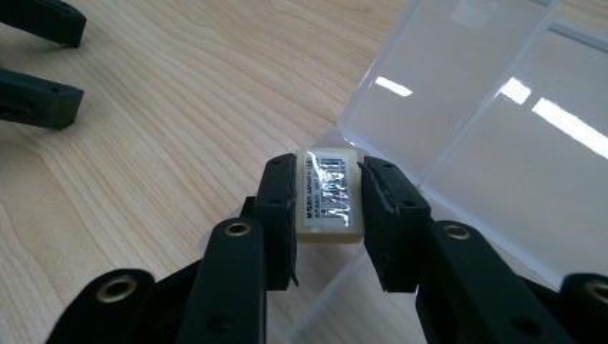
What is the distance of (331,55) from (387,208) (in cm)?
14.1

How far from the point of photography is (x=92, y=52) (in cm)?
19.5

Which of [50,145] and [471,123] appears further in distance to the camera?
[50,145]

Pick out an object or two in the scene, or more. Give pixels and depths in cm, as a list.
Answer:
- barcode label [330,195]: 9.9 cm

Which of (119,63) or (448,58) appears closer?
(448,58)

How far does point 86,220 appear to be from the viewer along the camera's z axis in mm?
133

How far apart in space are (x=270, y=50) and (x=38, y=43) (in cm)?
15.1

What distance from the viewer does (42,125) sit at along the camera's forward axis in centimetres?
14.8

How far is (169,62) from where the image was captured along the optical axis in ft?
0.62

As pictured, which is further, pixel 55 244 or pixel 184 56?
pixel 184 56

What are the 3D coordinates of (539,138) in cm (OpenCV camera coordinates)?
(8.1, -1.1, 10.6)

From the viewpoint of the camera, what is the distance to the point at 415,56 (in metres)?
0.12

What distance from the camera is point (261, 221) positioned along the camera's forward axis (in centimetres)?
7.6

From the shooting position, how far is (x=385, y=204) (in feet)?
0.26

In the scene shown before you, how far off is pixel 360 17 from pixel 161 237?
18.8 centimetres

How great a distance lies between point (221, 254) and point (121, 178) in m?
0.11

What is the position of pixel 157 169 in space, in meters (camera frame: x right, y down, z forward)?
(-0.069, -0.001, 0.147)

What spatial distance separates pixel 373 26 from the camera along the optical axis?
0.688 feet
